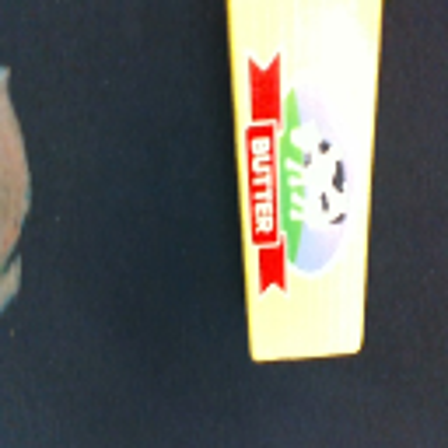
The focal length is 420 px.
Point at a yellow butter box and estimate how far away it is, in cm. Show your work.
Position in the image: (306, 71)
Endpoints: (239, 180), (369, 180)
Size in the image = 369 - 239 = 130 px
Actual size ≈ 3.3 cm
Distance = focal length * actual size / size in the image = 420 * 3.3 / 130 = 10.7 cm
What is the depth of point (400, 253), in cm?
13.7
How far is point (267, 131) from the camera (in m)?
0.106
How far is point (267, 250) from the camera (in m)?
0.116
